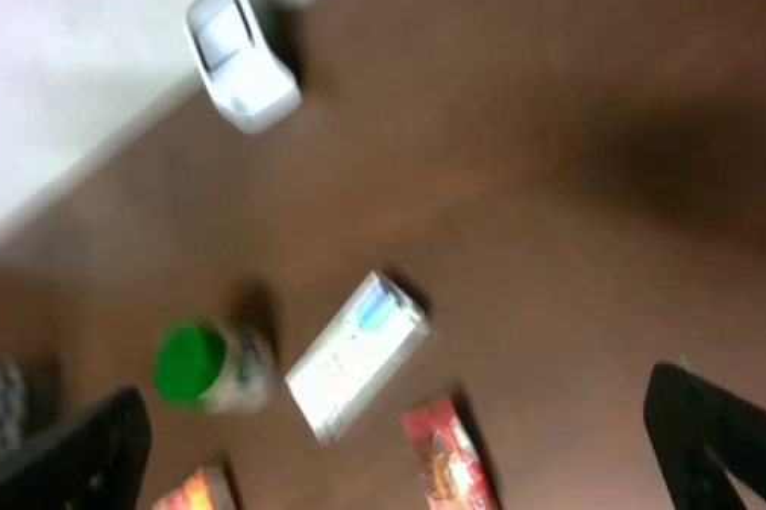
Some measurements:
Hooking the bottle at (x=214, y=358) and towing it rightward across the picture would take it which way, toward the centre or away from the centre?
Toward the centre.
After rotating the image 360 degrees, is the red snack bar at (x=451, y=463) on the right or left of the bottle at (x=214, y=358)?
Right.
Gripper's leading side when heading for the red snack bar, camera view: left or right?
Right.
